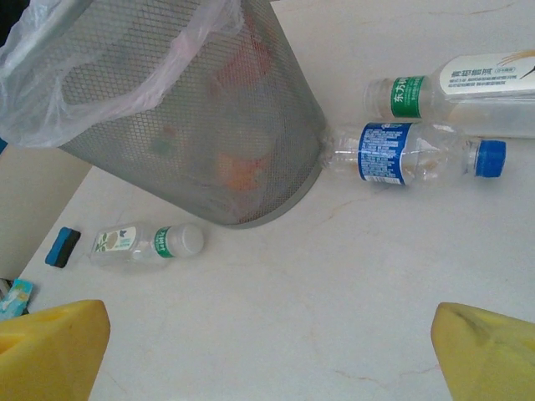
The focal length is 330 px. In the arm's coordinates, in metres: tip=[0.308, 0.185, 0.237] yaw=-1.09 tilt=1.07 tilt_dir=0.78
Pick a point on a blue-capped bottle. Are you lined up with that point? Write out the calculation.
Blue-capped bottle: pixel (402, 154)
Where the gripper would land, going straight down: (401, 364)
Offset right in the image ~ 0.040 m
Offset up in the image ~ 0.159 m
Image right, in the arm's axes = (cos(yaw), sin(yaw)) = (cos(-1.09), sin(-1.09)) = (0.462, -0.887)
Image up, in the arm's axes = (-sin(yaw), cos(yaw)) = (0.887, 0.462)
Move = offset right * image right + offset up * image up = 0.040 * (0.462, -0.887) + 0.159 * (0.887, 0.462) = (0.160, 0.038) m
Goal = tip + move = (0.308, 0.185) + (0.160, 0.038) = (0.468, 0.223) m
Length of the move = sqrt(0.160**2 + 0.038**2) = 0.164 m
Lined up (within 0.02 m)? 0.164 >= 0.02, so no
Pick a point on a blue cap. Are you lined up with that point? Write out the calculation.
Blue cap: pixel (493, 150)
Where the gripper would land, going straight down: (401, 364)
Offset right in the image ~ 0.105 m
Offset up in the image ~ 0.146 m
Image right, in the arm's axes = (cos(yaw), sin(yaw)) = (cos(-1.09), sin(-1.09)) = (0.462, -0.887)
Image up, in the arm's axes = (-sin(yaw), cos(yaw)) = (0.887, 0.462)
Move = offset right * image right + offset up * image up = 0.105 * (0.462, -0.887) + 0.146 * (0.887, 0.462) = (0.178, -0.026) m
Goal = tip + move = (0.308, 0.185) + (0.178, -0.026) = (0.486, 0.159) m
Length of the move = sqrt(0.178**2 + (-0.026)**2) = 0.180 m
Lined up (within 0.02 m)? 0.180 >= 0.02, so no
